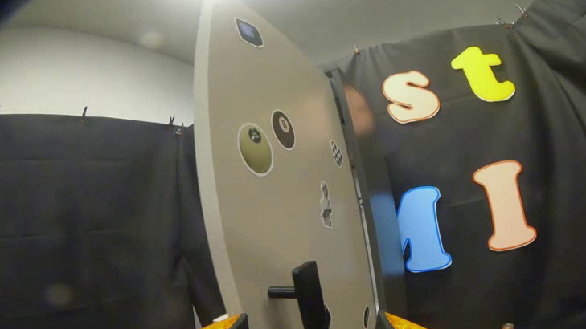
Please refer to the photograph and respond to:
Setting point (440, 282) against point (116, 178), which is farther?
point (116, 178)

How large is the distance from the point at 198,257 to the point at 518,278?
1281 millimetres

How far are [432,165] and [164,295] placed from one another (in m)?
1.25

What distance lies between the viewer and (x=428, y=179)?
2.344 ft

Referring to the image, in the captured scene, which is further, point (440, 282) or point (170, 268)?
point (170, 268)

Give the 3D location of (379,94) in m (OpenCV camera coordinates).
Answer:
(0.292, -0.296, 0.870)

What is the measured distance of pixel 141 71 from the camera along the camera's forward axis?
1603 mm

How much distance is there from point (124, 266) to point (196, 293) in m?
0.38

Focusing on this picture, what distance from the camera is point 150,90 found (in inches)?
64.43

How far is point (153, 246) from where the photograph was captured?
104.7 centimetres

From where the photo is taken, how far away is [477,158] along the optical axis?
0.64 metres

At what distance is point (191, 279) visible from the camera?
108.0 centimetres

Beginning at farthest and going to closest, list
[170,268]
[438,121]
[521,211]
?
[170,268] > [438,121] > [521,211]

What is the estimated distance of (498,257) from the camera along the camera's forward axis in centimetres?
53.8

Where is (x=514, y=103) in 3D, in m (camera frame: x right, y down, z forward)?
(0.671, -0.269, 0.592)

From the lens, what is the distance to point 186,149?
1.38m

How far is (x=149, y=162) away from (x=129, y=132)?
23.7cm

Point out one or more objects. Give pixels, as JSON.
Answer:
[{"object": "black bar handle", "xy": [313, 328]}]
